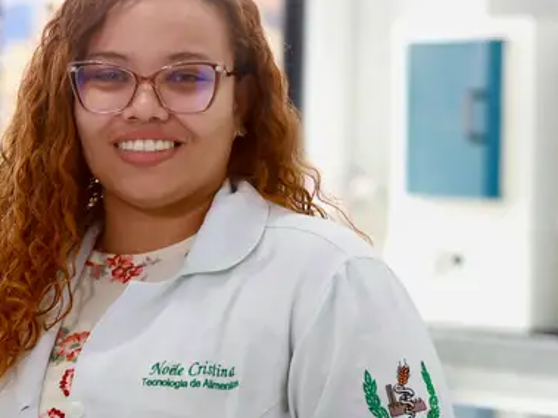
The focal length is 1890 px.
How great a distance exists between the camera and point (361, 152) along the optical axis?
24.8 feet

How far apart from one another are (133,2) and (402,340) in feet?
1.20

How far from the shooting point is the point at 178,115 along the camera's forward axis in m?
1.55

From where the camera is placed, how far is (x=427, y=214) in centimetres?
671

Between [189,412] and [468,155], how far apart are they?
5.06 metres

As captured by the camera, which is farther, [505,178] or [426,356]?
[505,178]

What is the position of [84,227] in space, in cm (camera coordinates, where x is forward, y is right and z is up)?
(168, -17, -2)

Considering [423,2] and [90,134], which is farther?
[423,2]

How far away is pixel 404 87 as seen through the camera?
6.65 meters

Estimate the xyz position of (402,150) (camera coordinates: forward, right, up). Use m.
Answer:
(6.71, 0.43, 0.20)

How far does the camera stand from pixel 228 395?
147cm

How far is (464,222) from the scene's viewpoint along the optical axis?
6.60 metres

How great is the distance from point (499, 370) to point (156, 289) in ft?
15.0

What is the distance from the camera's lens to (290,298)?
149 cm

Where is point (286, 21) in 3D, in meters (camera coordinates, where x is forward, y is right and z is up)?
(7.57, 0.03, 0.74)

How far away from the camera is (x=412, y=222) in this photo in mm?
6753

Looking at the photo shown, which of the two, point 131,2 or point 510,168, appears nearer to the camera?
point 131,2

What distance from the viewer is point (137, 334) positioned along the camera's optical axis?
153 cm

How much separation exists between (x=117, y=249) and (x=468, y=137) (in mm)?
4891

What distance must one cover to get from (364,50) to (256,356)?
20.0 feet

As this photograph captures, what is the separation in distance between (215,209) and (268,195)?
0.25ft
